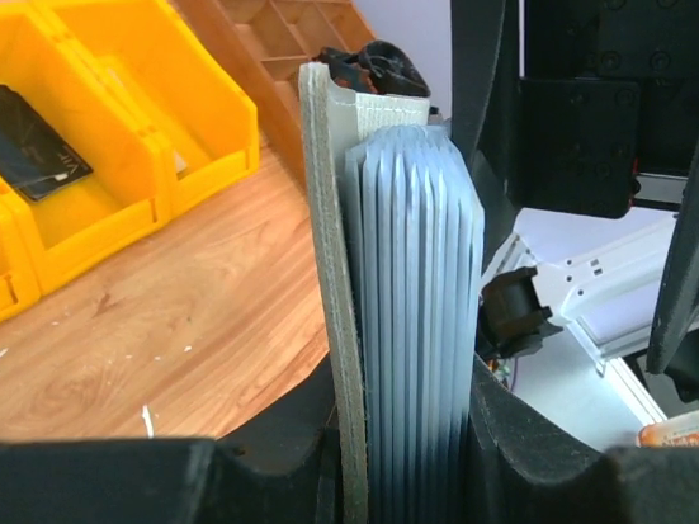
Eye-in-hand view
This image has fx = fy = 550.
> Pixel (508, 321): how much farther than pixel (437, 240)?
Approximately 49.0 cm.
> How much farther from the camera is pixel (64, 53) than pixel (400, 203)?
36.0 cm behind.
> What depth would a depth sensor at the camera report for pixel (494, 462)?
Looks like 6.9 cm.
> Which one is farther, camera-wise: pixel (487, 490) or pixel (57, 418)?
It's pixel (57, 418).
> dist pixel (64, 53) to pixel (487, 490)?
Around 46.1 cm, point to point.
